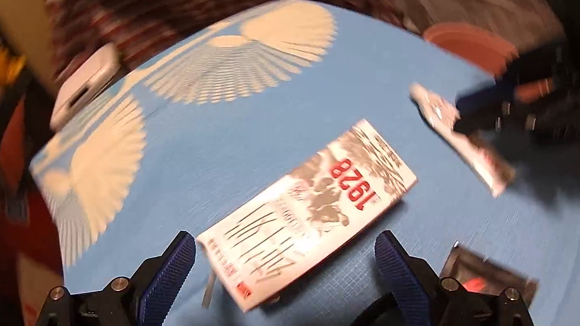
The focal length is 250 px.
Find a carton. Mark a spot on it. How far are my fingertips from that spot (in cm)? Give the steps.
Where the fingertips would meet: at (285, 230), depth ≈ 13.1 cm
Carton: at (310, 213), depth ≈ 12.5 cm
Forward = object depth - fingertip depth = 12.5 - 13.1 = -0.6 cm
Right of the fingertips ≈ 1.3 cm
Down from the fingertips ≈ -1.0 cm
Straight-line distance = √(forward² + right² + down²) = √((-0.6)² + 1.3² + (-1.0)²) = 1.7 cm
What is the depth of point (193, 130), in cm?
23.3
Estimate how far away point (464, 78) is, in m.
0.195
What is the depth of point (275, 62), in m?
0.268
